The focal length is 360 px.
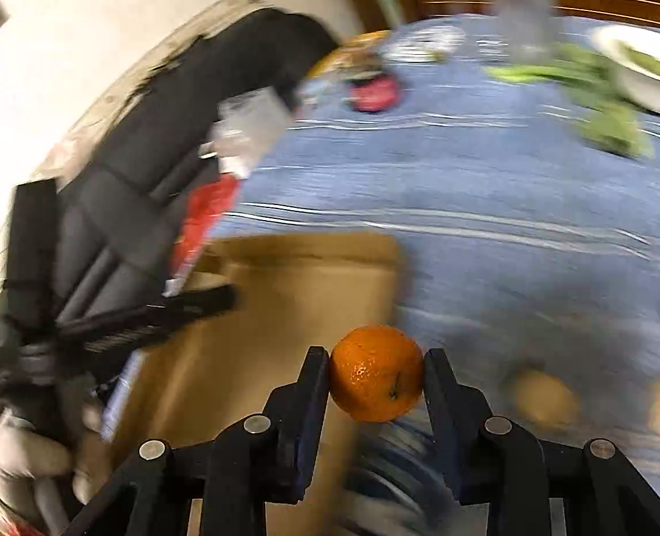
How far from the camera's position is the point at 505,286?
21.2 cm

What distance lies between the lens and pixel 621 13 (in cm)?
43.6

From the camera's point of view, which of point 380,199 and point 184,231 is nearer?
point 380,199

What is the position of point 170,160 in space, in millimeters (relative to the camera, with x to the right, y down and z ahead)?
(-501, -326, 985)

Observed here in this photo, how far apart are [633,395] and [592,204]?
0.143m

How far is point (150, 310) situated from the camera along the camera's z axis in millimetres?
159

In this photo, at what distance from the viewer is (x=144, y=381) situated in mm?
281

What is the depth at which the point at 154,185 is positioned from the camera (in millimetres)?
975

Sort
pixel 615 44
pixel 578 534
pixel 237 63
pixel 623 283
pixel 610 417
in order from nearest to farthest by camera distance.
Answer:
pixel 578 534, pixel 610 417, pixel 623 283, pixel 615 44, pixel 237 63

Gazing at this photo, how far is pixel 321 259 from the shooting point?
0.933 feet

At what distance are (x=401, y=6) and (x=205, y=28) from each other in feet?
2.404

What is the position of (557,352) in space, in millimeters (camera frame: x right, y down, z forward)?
(131, 50, 171)

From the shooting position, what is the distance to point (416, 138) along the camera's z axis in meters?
0.339

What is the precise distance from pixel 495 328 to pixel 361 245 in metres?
0.108

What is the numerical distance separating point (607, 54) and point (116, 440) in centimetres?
55.9

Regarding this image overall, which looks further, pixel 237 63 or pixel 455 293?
pixel 237 63

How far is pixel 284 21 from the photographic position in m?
1.041

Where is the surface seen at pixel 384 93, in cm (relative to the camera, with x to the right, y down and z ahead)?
(6.0, -20.8, 38.5)

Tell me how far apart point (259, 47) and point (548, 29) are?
3.386ft

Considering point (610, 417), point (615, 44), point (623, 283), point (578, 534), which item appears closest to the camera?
point (578, 534)

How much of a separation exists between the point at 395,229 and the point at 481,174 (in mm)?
88

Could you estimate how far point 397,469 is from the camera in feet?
0.587

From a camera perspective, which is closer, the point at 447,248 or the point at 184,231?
the point at 447,248
